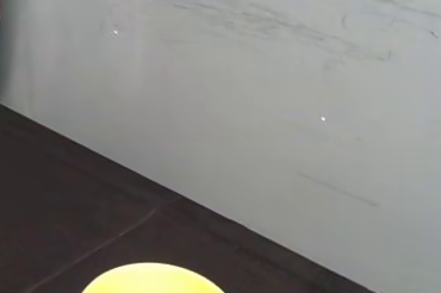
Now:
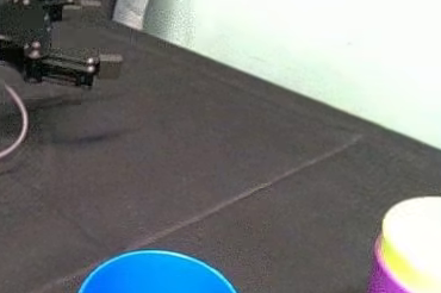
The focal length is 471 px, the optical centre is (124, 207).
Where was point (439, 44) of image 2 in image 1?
[244, 103]
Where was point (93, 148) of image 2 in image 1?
out of view
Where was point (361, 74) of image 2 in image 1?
[186, 126]
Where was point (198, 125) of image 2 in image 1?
[0, 204]
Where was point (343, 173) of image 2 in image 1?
[136, 254]
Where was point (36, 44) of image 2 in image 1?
out of view
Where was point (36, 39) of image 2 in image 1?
out of view
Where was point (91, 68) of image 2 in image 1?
out of view
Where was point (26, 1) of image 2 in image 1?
out of view
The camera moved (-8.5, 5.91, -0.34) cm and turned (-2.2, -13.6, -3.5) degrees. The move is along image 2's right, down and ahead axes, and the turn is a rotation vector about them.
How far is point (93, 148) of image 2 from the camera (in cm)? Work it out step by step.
In image 1: out of view, so can't triangulate
Estimated depth: about 43.6 cm
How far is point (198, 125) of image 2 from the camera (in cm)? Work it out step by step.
In image 1: (0, 204)
Lens distortion: small
Without the rotation = (0, 204) rotated by (2.2, 13.6, 3.5) degrees = (115, 182)
Parallax in x = 115 - 198 = -83 px
Pixels from centre = 115 - 124 = -9 px
Depth = (focal length * move right - pixels from centre * move ahead) / parallax = (471 * (-8.5) - (-9) * (-0.34)) / (-83) = (-4003.5 - 3.06) / (-83) = -4006.56 / (-83) = 48.3 cm
